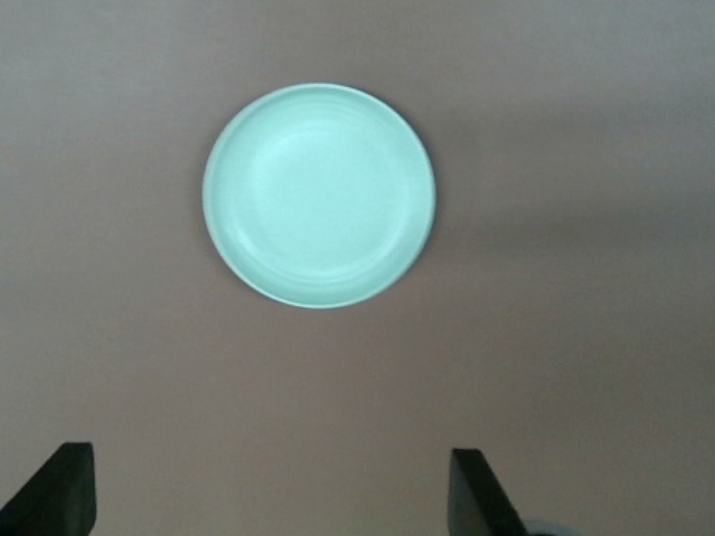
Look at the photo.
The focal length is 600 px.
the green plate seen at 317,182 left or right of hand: Right.
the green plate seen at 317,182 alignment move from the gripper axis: Right 1.6 cm, then up 9.0 cm.
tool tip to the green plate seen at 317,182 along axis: 39.1 cm.
